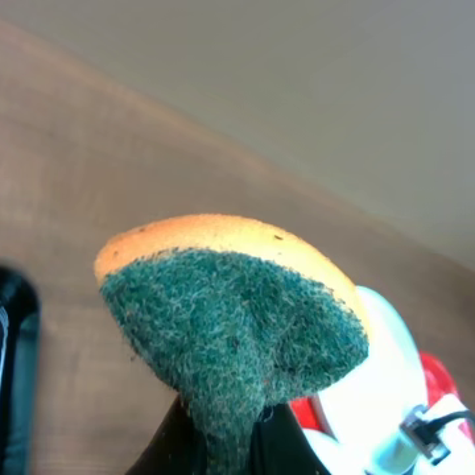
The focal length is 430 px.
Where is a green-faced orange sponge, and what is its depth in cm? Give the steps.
Location: (236, 308)
Endpoints: (181, 217), (293, 397)
Span in the image = √((293 − 181)² + (397 − 217)²) = 212 px
True span ≈ 3.9 cm
Depth = focal length × true span ÷ span in the image = 430 × 3.9 ÷ 212 = 7.9 cm
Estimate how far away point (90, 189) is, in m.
0.350
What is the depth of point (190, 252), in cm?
7.1
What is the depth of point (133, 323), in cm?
7.4
